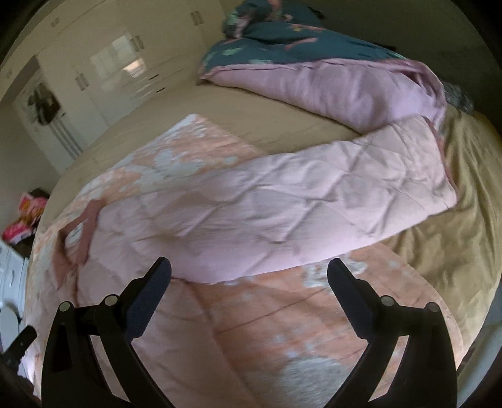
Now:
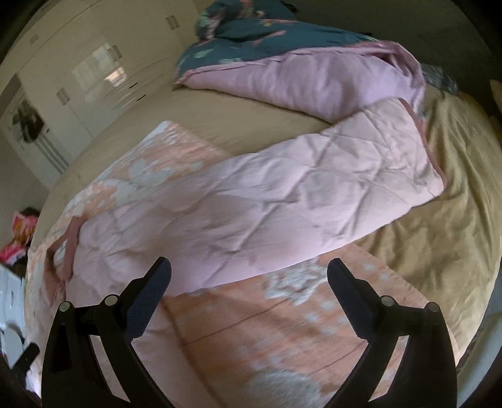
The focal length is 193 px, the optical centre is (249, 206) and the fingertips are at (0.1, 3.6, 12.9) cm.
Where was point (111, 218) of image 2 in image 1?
[137, 204]
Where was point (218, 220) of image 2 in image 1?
[262, 212]
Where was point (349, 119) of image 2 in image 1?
[379, 131]
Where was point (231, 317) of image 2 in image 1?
[269, 306]
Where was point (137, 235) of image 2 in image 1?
[172, 222]
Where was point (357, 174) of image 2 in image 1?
[386, 181]
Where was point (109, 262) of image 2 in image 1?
[137, 247]
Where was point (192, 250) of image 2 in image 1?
[236, 239]
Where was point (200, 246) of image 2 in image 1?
[245, 235]
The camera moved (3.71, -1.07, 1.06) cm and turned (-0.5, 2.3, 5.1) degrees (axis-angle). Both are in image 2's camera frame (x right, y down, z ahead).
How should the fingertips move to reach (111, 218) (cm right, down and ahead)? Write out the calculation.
Match in image 1: (137, 204)
Lens distortion: too large to triangulate
Depth ≈ 25.2 cm
Right of the camera ≈ -22.4 cm
Down from the camera ≈ 2.0 cm
Offset = (right, down, depth) − fingertips = (-22.4, 2.0, 25.2) − (0.1, 3.6, 12.9) = (-22.5, -1.6, 12.3) cm
Between the fingers? no
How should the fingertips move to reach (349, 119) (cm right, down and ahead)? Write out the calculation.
Match in image 1: (379, 131)
Lens distortion: too large to triangulate
Depth ≈ 22.9 cm
Right of the camera ≈ 14.2 cm
Down from the camera ≈ -12.4 cm
Offset = (right, down, depth) − fingertips = (14.2, -12.4, 22.9) − (0.1, 3.6, 12.9) = (14.1, -16.0, 10.0) cm
Between the fingers? no
